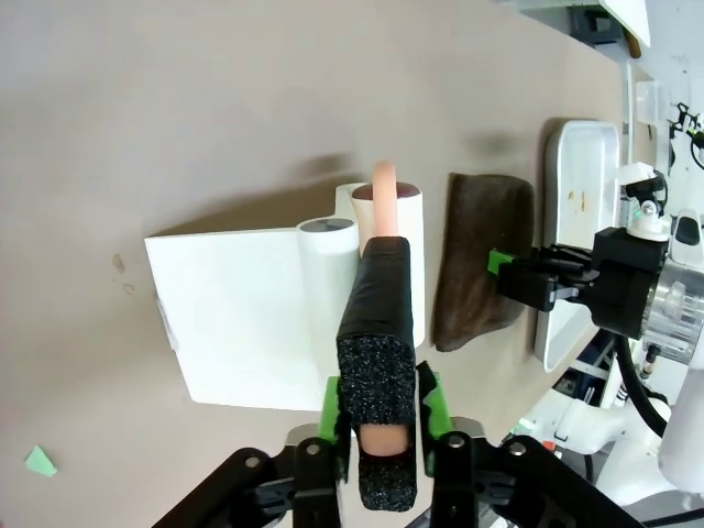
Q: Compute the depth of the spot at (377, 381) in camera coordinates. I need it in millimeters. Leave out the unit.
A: 102
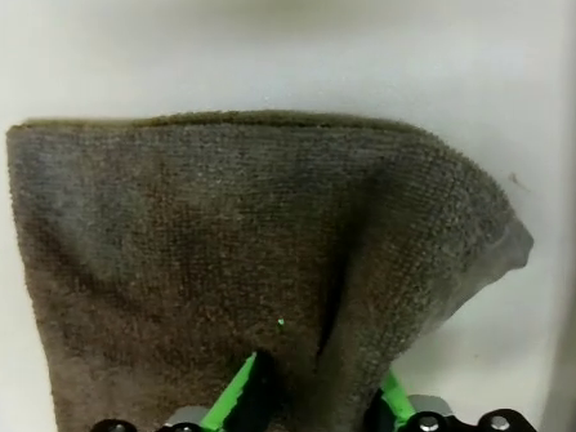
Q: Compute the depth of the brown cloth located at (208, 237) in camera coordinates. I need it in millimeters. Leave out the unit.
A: 126
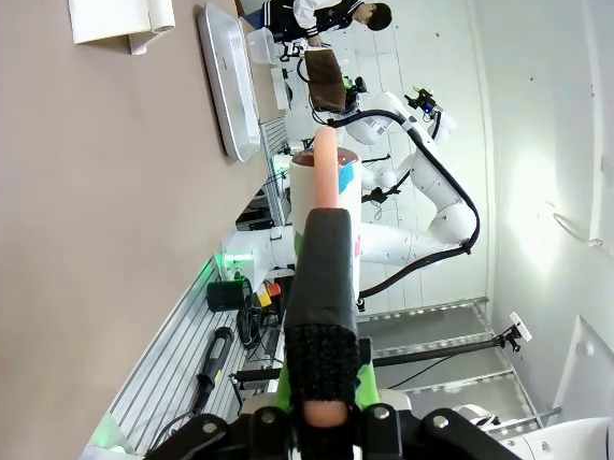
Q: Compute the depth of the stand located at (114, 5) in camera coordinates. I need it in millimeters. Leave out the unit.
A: 325
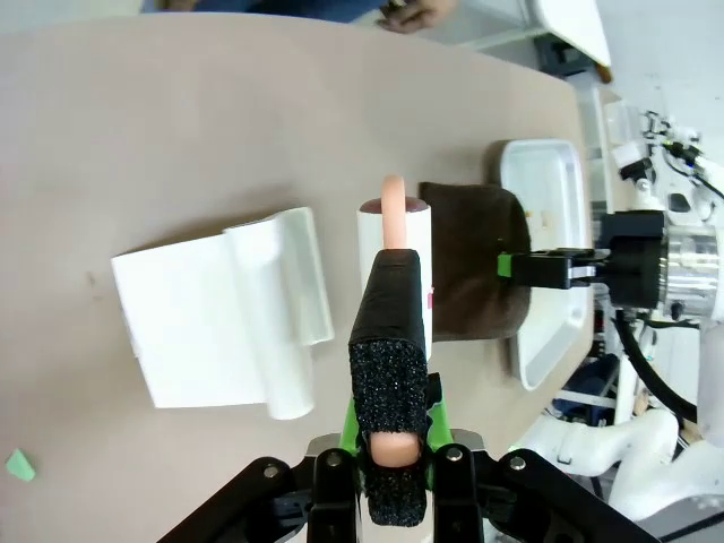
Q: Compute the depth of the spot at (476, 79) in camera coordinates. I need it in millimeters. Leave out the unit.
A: 474
